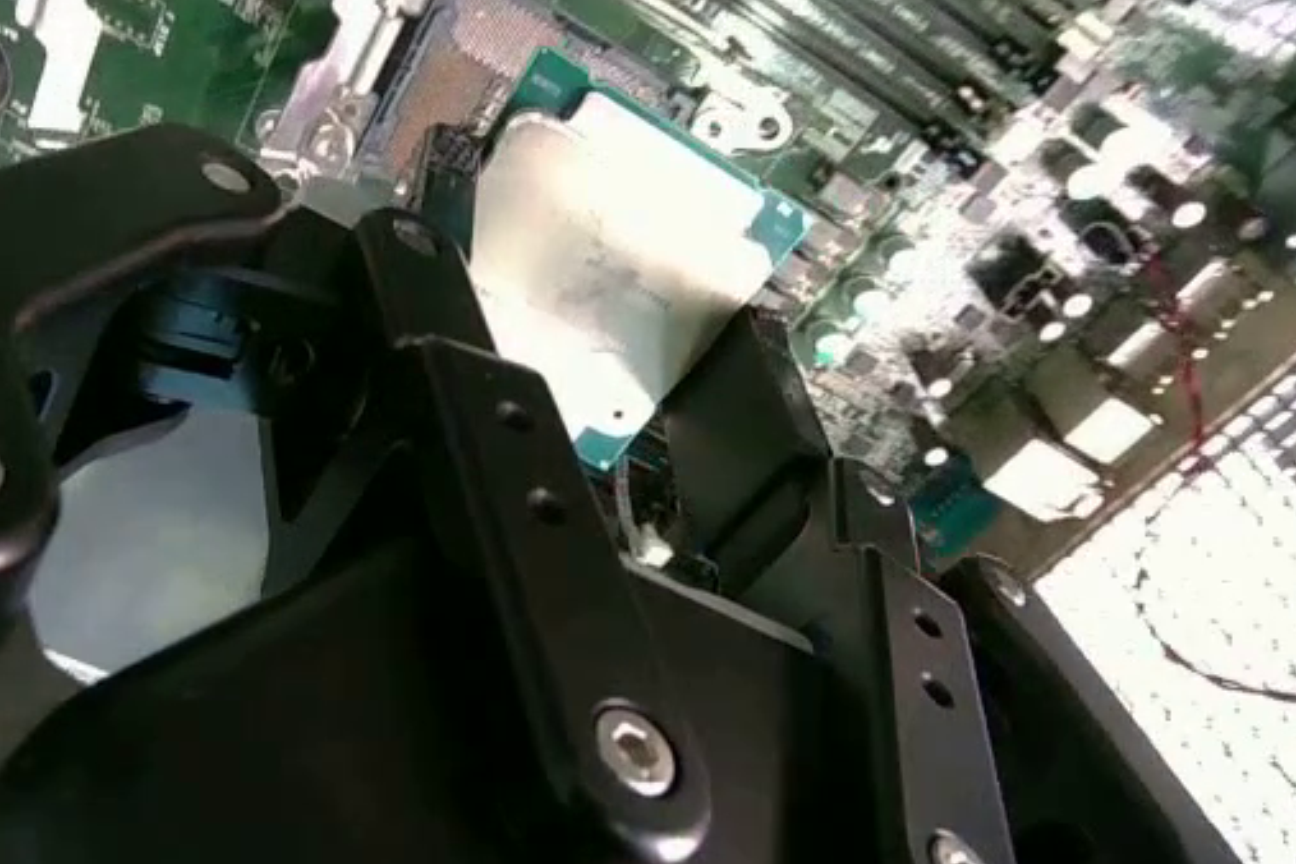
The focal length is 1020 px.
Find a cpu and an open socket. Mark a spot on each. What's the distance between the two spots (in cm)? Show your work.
Cpu: pixel (619, 264), depth ≈ 14.8 cm
Open socket: pixel (474, 60), depth ≈ 21.4 cm
Gap in the image plane ≈ 6.1 cm
Depth gap = 21.4 − 14.8 = 6.6 cm
Distance = √(gap in the image plane² + depth gap²) = √(6.1² + 6.6²) = 9.0 cm
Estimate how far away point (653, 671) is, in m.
0.074
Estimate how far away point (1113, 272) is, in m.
0.242
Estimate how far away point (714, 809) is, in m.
0.077
